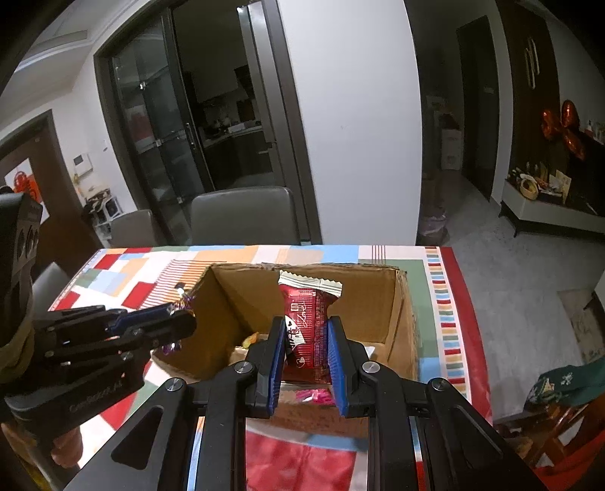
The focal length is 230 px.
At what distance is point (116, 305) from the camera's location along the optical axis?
1.569 feet

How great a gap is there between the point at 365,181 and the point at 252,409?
1.227 m

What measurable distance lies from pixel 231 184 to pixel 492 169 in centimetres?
337.2

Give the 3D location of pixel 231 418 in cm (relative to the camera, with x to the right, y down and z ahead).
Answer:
(-2.1, 4.5, 5.3)

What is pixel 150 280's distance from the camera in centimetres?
53.7

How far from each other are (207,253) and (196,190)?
1.212 m

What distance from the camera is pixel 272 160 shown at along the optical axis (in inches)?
56.53

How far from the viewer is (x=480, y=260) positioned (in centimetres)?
131.3

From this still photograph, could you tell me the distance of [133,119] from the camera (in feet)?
3.843

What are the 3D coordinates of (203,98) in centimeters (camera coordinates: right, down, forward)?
(-157.9, -249.4, 269.2)

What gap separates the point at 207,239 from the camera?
66.9 centimetres

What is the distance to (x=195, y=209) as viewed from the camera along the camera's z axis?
0.661m

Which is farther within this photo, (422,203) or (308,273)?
(422,203)

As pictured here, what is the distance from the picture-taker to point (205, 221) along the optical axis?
0.659m

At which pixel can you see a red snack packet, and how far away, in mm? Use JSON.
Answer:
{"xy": [308, 325], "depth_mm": 113}

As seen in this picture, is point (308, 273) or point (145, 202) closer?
point (308, 273)

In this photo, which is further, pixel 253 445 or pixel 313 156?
pixel 313 156

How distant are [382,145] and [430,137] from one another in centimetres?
231.1
